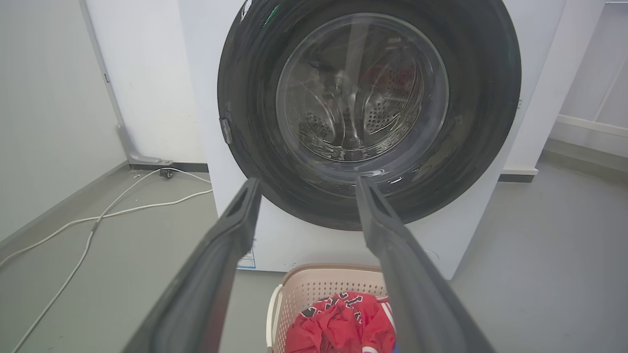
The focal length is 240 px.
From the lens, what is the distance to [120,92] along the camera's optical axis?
3.410 feet

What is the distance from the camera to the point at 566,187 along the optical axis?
1.101m

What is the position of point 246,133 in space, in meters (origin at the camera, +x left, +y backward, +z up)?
(0.120, -0.440, 0.067)

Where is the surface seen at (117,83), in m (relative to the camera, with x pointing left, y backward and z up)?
(0.853, -1.019, 0.380)

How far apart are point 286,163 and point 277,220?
0.164 meters

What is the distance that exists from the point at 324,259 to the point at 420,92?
1.480 ft

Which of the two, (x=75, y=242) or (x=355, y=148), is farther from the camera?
(x=75, y=242)

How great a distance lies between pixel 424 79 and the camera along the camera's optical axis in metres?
0.417

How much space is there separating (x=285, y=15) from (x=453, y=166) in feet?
1.250

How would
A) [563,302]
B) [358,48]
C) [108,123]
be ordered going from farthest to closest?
[108,123] > [563,302] > [358,48]

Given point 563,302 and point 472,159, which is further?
point 563,302

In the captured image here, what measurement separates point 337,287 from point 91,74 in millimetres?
1222

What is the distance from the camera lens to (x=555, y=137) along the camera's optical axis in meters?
1.433

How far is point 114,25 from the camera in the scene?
0.904 meters

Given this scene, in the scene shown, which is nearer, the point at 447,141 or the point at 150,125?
the point at 447,141

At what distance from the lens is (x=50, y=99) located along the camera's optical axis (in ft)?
2.586

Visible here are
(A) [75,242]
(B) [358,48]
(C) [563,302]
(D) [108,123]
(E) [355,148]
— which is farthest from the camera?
(D) [108,123]

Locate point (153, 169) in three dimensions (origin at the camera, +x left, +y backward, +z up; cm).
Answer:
(81.3, -121.5, 0.4)

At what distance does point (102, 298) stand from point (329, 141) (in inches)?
28.86

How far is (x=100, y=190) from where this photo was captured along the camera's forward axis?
1.064m

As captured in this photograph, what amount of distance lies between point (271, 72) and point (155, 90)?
887 mm

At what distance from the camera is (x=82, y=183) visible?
939 millimetres

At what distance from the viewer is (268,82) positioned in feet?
1.363
